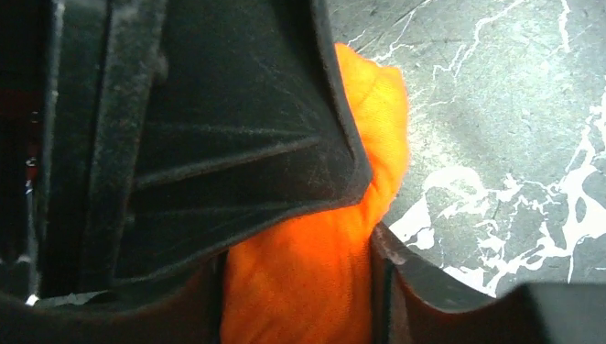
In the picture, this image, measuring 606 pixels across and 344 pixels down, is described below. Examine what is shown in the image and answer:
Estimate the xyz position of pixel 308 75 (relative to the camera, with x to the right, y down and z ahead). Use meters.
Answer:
(0.001, -0.020, 0.081)

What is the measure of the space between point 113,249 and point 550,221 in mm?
148

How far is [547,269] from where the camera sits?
5.79 inches

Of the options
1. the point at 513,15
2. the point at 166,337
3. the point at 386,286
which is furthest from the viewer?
the point at 513,15

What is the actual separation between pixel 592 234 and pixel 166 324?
154mm

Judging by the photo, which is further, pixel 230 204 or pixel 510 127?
pixel 510 127

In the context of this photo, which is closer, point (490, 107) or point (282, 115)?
point (282, 115)

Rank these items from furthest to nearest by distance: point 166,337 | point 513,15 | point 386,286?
point 513,15, point 386,286, point 166,337

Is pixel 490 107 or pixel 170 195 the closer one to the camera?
pixel 170 195

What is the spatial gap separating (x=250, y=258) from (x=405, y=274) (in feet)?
0.155

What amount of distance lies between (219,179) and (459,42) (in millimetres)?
105

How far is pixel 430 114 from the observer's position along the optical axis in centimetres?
14.4

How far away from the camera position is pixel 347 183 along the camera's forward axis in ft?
0.358

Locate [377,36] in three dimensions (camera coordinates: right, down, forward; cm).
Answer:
(2.7, -4.9, 14.3)

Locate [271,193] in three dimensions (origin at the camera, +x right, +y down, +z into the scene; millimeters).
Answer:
(-7, 5, 95)

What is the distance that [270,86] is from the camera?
0.078m

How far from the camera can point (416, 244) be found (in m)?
0.151

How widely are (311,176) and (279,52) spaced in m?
0.035

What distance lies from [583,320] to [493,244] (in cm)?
12.9

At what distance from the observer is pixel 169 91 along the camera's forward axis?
0.226 ft

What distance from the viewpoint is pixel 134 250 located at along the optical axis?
0.247 feet

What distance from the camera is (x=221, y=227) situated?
0.089 meters

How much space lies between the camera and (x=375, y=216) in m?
0.122
